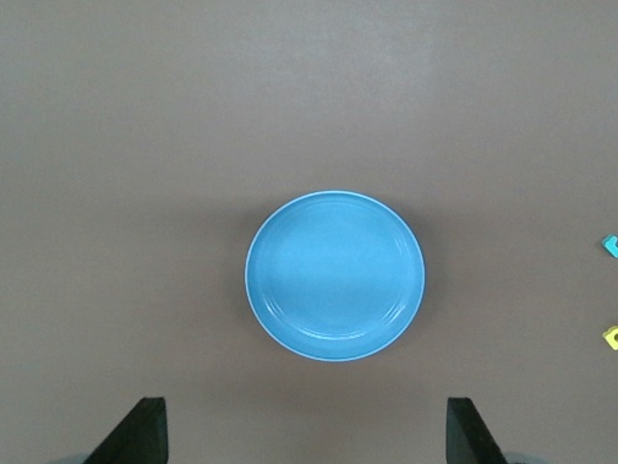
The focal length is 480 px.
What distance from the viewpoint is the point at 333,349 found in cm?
54.8

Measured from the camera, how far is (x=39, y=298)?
57.7 cm

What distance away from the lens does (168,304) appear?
568 millimetres

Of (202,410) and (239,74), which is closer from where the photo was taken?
(239,74)

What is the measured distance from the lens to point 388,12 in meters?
0.478

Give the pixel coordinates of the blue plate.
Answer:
(334, 276)

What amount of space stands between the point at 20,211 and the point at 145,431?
1.666 feet

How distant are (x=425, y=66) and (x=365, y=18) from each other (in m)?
0.079

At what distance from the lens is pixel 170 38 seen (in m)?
0.498

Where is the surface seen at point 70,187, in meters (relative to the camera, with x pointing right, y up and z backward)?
(-0.265, 0.049, -0.544)

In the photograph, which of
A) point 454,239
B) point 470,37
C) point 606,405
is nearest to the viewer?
point 470,37

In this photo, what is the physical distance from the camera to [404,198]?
1.711 ft

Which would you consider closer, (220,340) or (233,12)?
(233,12)

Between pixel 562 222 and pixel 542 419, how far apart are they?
252 millimetres

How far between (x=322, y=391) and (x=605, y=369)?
0.345 metres

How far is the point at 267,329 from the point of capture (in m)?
0.540

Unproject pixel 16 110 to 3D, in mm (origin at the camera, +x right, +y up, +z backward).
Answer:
(-315, 131, -527)

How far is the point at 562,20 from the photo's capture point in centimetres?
46.8
